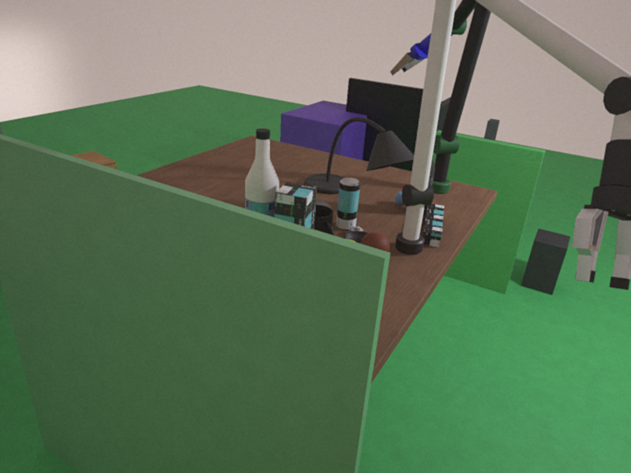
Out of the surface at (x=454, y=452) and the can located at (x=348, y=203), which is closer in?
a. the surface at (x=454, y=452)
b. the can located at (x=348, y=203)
b

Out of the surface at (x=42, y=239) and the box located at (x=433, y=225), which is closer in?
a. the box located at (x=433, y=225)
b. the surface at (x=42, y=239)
b

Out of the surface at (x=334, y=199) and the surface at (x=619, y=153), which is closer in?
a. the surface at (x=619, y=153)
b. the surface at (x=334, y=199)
a

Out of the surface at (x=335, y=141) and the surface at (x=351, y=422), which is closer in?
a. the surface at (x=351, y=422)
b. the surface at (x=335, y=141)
a

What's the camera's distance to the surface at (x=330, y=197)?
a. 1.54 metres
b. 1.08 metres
a

